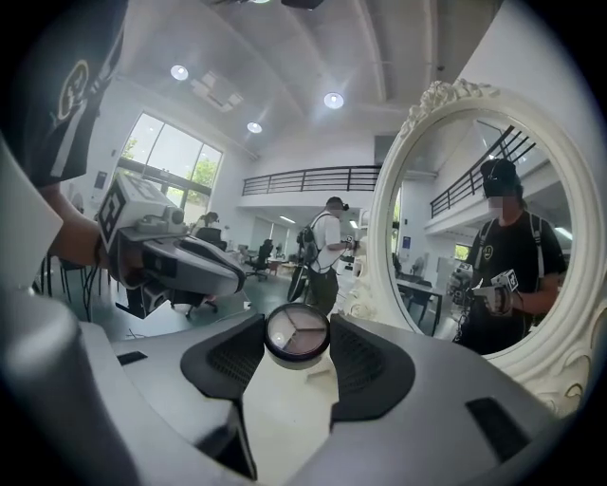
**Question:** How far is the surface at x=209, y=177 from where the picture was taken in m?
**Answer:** 4.56 m

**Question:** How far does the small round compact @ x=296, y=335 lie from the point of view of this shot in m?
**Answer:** 0.09 m

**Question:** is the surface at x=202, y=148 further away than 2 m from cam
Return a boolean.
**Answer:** true

